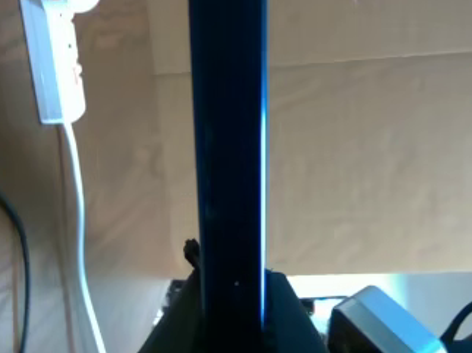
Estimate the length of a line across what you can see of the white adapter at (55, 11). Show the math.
Actual size ≈ 6.4 cm
Edges: (23, 17), (95, 5)
Size in pixels = sqrt((95 - 23)^2 + (17 - 5)^2) = 73 px
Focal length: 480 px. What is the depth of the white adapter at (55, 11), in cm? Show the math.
Depth = focal length * actual size / size in pixels = 480 * 6.4 / 73 = 42.1 cm
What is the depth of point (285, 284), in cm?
8.4
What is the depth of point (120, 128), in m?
0.682
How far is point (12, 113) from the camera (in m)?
0.404
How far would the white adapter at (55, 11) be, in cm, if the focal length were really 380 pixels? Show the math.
Depth = focal length * actual size / size in pixels = 380 * 6.4 / 73 = 33.3 cm
